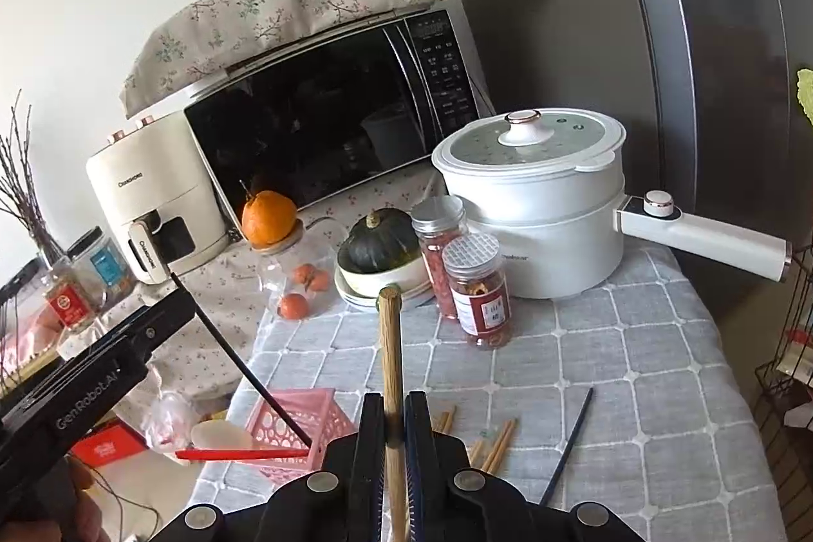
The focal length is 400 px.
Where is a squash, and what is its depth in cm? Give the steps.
Position in the image: (381, 241)
Edges: (366, 216), (385, 271)
Apparent size = √((385 − 366)² + (271 − 216)²) = 58 px
Physical size ≈ 7.6 cm
Distance = focal length × physical size / apparent size = 400 × 7.6 / 58 = 52.4 cm
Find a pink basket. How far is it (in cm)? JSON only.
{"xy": [324, 412], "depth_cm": 30.2}
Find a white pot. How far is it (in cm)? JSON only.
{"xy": [539, 179], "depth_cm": 34.0}
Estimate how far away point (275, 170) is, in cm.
57.5
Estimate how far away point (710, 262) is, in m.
0.519
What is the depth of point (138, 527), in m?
0.696
